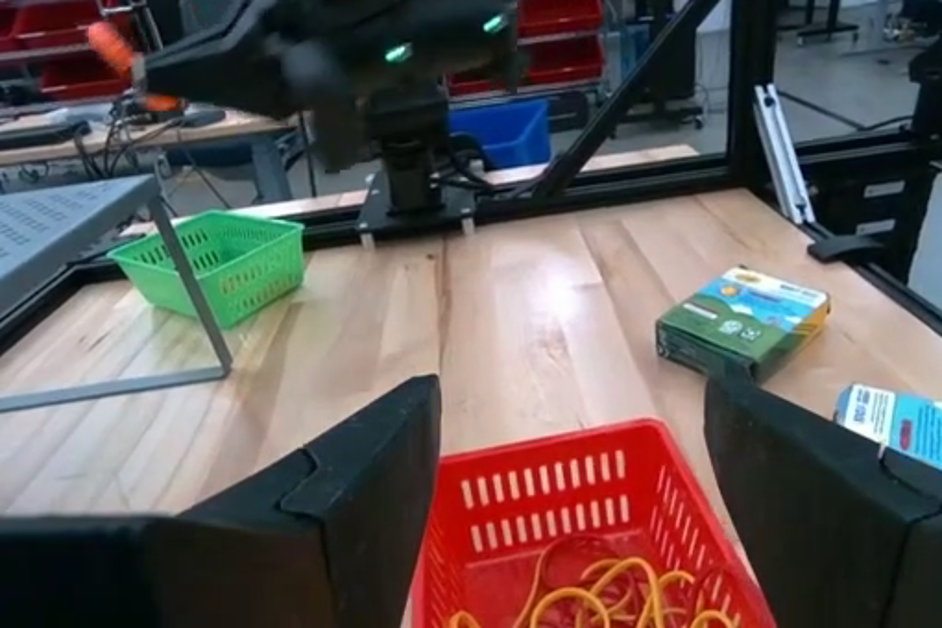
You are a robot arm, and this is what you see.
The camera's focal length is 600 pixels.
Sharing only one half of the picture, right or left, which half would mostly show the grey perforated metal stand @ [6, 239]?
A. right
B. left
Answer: B. left
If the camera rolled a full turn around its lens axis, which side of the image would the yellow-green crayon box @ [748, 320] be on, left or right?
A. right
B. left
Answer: A. right
